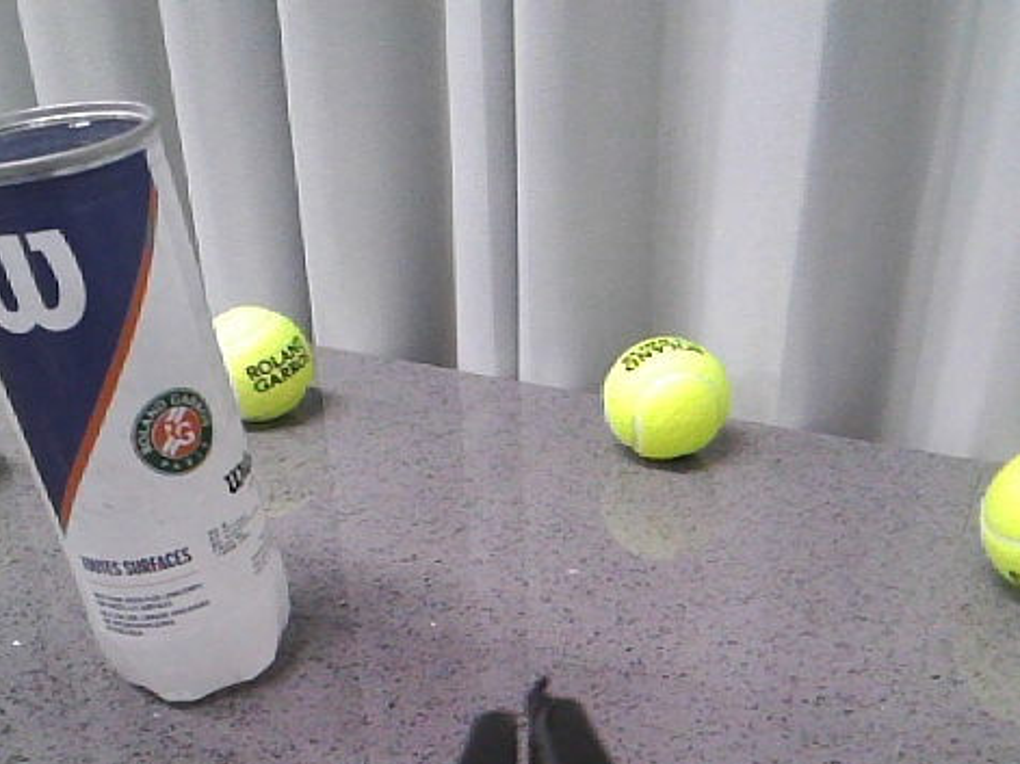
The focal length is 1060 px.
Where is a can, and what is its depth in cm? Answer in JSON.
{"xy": [57, 217], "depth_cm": 30.2}
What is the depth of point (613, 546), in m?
0.515
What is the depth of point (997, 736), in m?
0.393
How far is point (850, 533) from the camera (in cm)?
52.5
